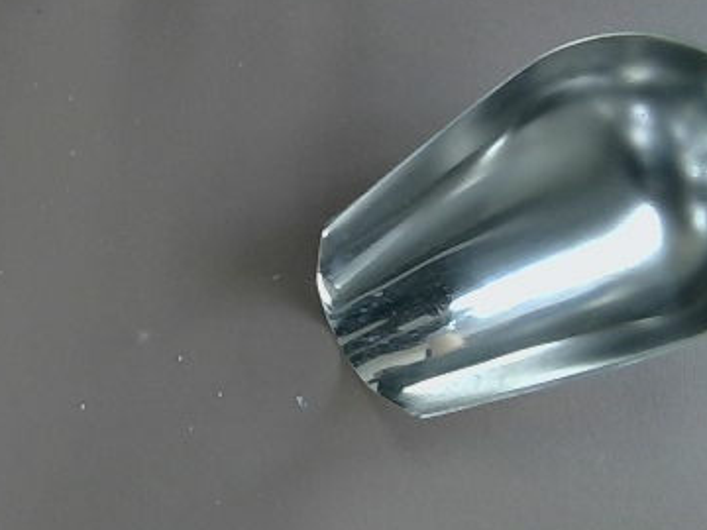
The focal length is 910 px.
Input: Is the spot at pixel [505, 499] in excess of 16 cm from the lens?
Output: yes
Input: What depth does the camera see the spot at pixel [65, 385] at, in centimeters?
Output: 30.9
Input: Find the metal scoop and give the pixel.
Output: [586, 238]
